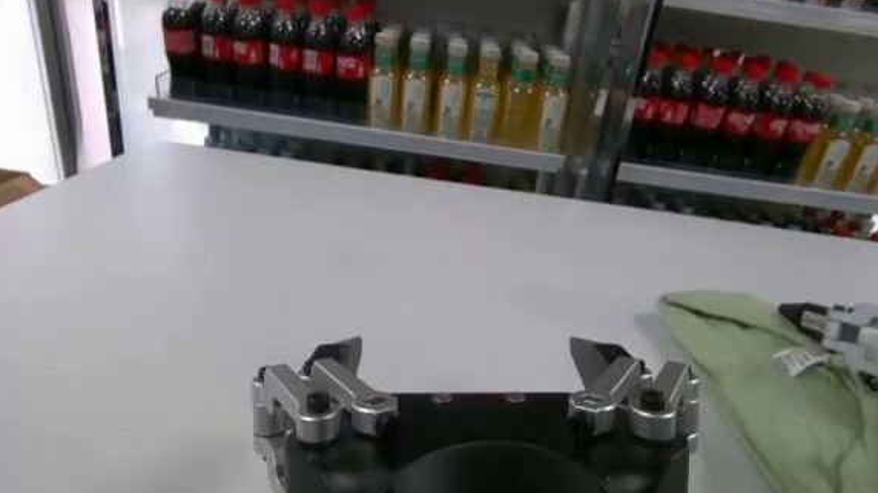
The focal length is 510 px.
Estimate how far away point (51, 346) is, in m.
0.289
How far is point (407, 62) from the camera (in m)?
1.095
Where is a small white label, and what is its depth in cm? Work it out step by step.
Position in the image: (872, 152)
Edges: (853, 190), (876, 145)
Span in pixels = sqrt((876 - 853)**2 + (190 - 145)**2) = 51 px
Physical span ~ 10.2 cm
Distance = focal length * physical span / span in pixels = 510 * 10.2 / 51 = 102.0 cm
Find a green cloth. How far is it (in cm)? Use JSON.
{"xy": [831, 435], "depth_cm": 26.8}
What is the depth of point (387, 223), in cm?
49.5
